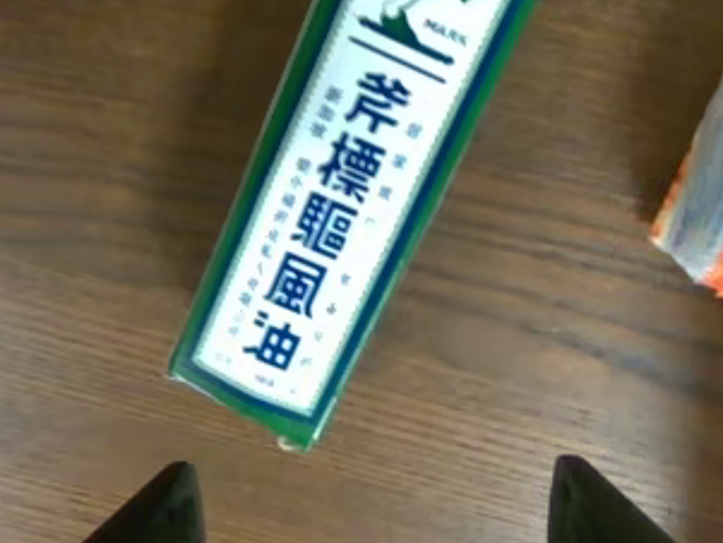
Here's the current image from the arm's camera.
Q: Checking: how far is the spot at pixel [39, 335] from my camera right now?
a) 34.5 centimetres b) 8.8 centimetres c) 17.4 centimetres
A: c
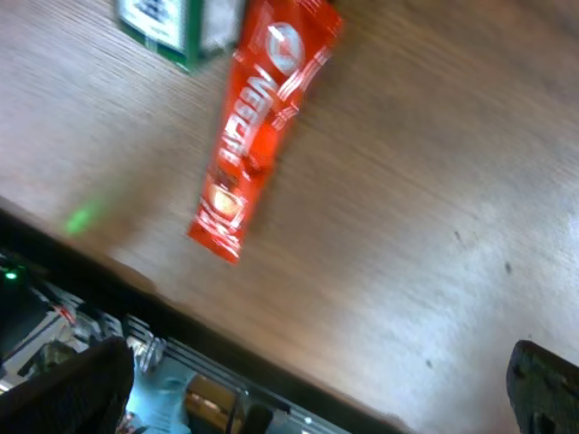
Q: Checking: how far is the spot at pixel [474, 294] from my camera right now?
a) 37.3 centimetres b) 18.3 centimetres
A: b
